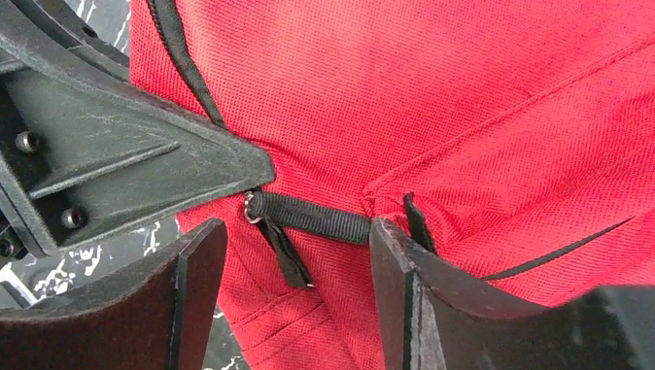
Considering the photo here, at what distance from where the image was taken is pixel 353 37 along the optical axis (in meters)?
0.153

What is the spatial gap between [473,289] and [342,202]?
0.092 meters

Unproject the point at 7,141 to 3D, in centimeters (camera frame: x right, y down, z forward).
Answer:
(-9.8, -1.3, 12.4)

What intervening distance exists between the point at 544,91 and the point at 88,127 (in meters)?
0.169

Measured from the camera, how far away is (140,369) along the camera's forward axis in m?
0.075

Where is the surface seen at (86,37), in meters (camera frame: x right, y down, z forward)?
(-0.085, -0.052, 0.144)

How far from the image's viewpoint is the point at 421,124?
16.7 cm

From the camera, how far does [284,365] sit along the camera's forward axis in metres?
0.167

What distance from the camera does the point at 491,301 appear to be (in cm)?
7.2

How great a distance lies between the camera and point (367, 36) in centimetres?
15.3

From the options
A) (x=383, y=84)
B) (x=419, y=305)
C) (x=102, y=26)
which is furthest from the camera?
(x=102, y=26)

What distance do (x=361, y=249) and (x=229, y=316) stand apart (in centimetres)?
5.9

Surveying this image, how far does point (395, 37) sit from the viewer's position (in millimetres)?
155

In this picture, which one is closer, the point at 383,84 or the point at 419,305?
the point at 419,305

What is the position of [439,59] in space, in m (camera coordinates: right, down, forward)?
(0.042, -0.047, 0.158)

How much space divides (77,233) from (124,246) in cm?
24.4

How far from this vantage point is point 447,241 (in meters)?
0.173

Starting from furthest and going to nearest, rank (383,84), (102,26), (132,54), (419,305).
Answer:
(102,26) → (383,84) → (132,54) → (419,305)

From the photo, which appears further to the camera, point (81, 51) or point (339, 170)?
point (339, 170)

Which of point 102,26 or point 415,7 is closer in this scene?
point 415,7

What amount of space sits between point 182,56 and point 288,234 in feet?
0.242

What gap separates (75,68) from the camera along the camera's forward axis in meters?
0.125

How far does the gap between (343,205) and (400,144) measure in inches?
1.32
